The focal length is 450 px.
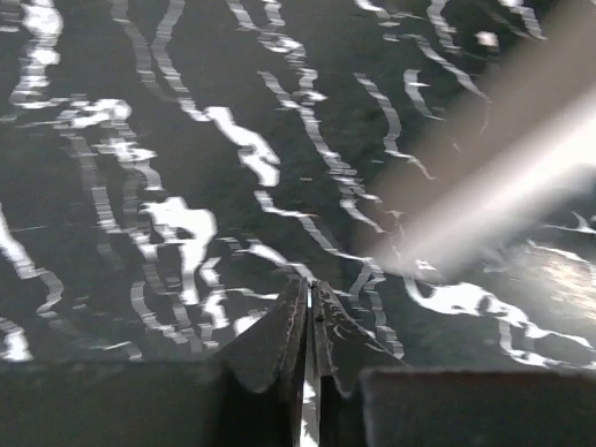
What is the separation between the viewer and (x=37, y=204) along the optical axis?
260 mm

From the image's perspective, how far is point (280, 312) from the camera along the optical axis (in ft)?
0.392

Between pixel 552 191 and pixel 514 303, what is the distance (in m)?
0.053

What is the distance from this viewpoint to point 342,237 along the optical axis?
21.9cm

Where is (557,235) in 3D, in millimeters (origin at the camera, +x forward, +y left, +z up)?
(197, -117, -5)

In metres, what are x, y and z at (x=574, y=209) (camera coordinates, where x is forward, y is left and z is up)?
(0.196, -0.124, 0.006)

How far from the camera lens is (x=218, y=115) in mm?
237

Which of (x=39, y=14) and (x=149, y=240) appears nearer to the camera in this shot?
(x=149, y=240)

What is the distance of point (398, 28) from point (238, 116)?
9.0 centimetres

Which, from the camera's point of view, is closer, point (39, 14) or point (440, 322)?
point (440, 322)

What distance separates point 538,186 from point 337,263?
3.90 inches

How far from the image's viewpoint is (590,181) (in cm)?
19.5

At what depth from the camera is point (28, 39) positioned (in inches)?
10.49

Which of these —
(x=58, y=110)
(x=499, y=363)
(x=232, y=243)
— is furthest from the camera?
(x=58, y=110)

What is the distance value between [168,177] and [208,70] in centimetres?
6.0

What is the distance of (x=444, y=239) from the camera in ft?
0.682

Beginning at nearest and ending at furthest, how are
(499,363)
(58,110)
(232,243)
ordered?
(499,363), (232,243), (58,110)

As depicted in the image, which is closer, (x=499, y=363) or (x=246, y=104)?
(x=499, y=363)

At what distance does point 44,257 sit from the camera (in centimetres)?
25.7

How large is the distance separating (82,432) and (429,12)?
23.0 centimetres

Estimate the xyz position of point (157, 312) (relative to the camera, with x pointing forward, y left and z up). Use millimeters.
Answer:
(240, 74, -47)

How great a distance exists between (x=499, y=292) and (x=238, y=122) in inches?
5.99

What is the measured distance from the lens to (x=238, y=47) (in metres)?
0.236
